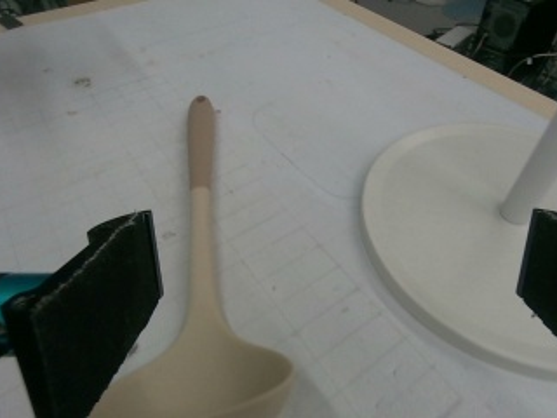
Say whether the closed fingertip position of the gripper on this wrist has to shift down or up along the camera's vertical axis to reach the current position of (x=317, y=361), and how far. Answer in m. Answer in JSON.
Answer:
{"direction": "down", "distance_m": 0.072}

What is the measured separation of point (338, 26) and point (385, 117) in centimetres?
20.6

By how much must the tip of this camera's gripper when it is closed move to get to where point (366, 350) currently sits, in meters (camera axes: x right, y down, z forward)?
(0.033, 0.068, 0.089)

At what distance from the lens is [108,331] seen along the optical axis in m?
0.072

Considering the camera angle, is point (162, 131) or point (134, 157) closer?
point (134, 157)

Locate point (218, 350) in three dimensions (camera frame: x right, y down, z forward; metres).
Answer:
(-0.032, 0.076, 0.202)

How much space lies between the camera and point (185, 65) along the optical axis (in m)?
0.422

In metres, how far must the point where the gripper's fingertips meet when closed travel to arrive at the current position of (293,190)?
0.175

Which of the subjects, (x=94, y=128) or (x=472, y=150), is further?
(x=94, y=128)

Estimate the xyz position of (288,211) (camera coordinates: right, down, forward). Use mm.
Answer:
(7, 2, 271)

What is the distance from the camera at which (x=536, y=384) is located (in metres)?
0.183

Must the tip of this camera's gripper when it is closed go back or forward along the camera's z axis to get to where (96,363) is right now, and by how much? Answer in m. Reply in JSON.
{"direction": "back", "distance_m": 0.044}

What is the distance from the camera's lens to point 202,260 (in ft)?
0.798

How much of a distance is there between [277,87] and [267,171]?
126 millimetres

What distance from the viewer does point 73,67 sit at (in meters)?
0.425

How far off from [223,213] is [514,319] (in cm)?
19.1

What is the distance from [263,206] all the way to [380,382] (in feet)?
0.459

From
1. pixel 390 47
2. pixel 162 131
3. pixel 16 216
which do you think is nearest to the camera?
pixel 16 216

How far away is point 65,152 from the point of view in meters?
0.327

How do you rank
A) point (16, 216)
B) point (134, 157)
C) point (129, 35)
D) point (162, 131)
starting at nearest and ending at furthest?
point (16, 216) < point (134, 157) < point (162, 131) < point (129, 35)

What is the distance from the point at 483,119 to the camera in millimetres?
334

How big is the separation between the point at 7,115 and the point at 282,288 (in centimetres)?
32.1

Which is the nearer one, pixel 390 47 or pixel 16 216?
pixel 16 216

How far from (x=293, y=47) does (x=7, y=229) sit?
33.8 centimetres

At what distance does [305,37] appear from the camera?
46.3 centimetres

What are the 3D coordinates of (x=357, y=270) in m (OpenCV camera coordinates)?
(0.050, 0.039, 0.235)

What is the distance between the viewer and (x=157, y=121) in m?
0.354
